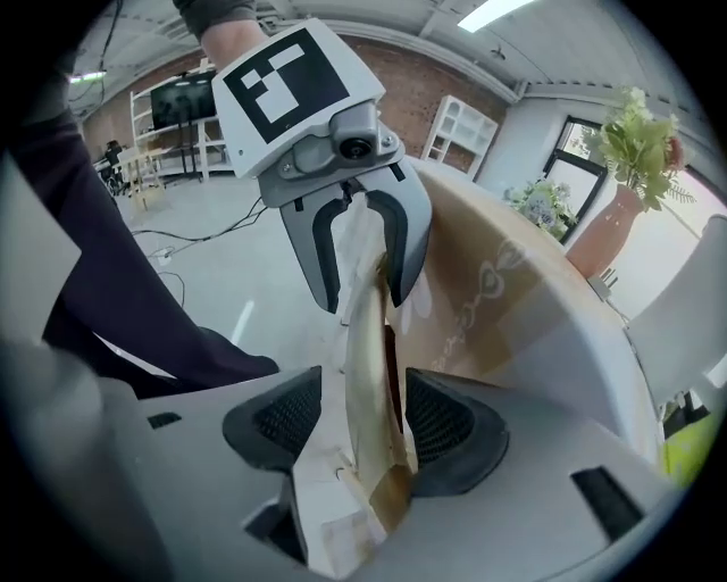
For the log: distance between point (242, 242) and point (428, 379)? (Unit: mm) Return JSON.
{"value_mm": 1392}
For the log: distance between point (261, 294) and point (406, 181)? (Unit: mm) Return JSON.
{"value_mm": 975}
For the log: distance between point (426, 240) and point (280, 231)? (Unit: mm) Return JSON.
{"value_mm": 1348}
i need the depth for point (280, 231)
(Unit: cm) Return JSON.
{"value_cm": 120.2}
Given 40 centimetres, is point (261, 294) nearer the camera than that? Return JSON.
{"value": false}
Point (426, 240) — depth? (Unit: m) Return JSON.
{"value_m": 0.123}
